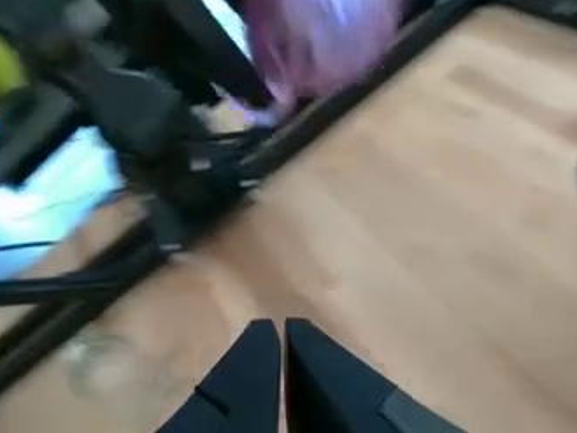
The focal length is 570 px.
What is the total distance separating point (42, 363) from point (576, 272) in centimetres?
52.5

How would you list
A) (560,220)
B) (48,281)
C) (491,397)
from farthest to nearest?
(48,281)
(560,220)
(491,397)

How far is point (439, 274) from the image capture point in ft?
1.496

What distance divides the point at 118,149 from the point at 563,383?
400 millimetres

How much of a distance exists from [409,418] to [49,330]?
61.9 centimetres

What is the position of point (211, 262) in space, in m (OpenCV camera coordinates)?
(-0.081, 0.047, 0.581)

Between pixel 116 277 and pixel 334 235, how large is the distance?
245 millimetres

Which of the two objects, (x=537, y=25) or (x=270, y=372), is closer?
(x=270, y=372)

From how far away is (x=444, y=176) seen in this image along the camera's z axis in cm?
51.2

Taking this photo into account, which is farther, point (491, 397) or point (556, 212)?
point (556, 212)

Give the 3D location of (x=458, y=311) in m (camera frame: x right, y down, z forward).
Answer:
(0.123, 0.070, 0.429)

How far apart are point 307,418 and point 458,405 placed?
34.0 centimetres

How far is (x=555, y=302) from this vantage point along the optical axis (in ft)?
1.320

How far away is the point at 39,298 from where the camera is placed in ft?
1.868

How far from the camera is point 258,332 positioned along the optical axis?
96mm

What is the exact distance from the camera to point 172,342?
53.8 cm

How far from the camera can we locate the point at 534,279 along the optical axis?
0.419 metres

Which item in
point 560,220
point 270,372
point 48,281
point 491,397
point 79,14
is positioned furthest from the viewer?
point 48,281

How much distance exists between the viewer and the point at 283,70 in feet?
0.756

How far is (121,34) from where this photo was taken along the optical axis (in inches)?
10.05

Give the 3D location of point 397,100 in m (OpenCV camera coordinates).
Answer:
(0.108, -0.117, 0.600)

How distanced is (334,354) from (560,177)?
0.425 meters
